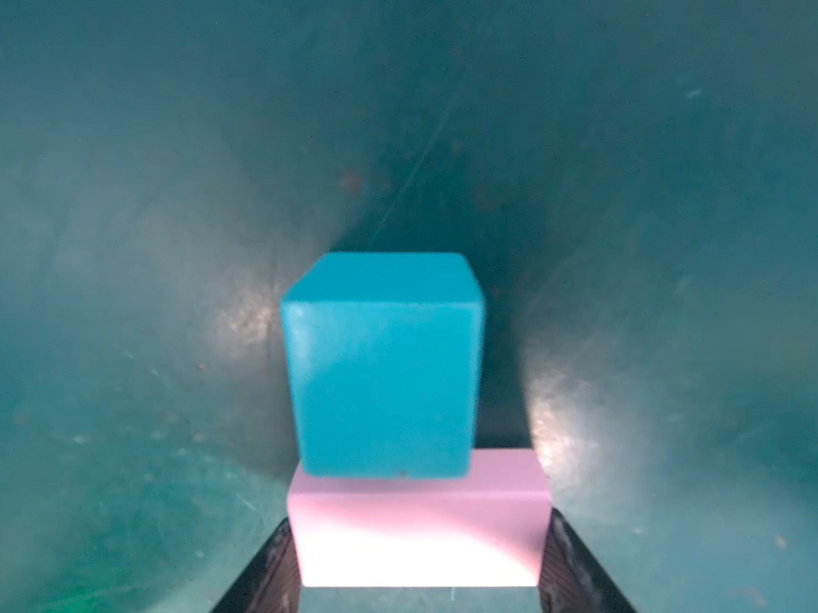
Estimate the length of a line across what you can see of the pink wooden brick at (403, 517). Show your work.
Physical size ~ 5.8 cm
Opposite edges: (290, 517), (549, 517)
Apparent size = 549 - 290 = 259 px
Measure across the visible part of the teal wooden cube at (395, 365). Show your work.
Physical size ~ 3.0 cm
Opposite edges: (288, 364), (480, 366)
Apparent size = sqrt((480 - 288)**2 + (366 - 364)**2) = 192 px
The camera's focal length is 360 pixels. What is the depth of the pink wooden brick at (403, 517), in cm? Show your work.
Distance = focal length * physical size / apparent size = 360 * 5.8 / 259 = 8.1 cm
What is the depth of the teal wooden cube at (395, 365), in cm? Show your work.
Distance = focal length * physical size / apparent size = 360 * 3.0 / 192 = 5.6 cm
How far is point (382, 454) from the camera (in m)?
0.062
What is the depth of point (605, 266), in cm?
7.7
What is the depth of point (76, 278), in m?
0.081
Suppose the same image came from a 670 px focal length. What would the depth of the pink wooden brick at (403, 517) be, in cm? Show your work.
Distance = focal length * physical size / apparent size = 670 * 5.8 / 259 = 15.0 cm
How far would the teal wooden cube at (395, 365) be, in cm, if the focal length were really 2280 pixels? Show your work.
Distance = focal length * physical size / apparent size = 2280 * 3.0 / 192 = 35.6 cm
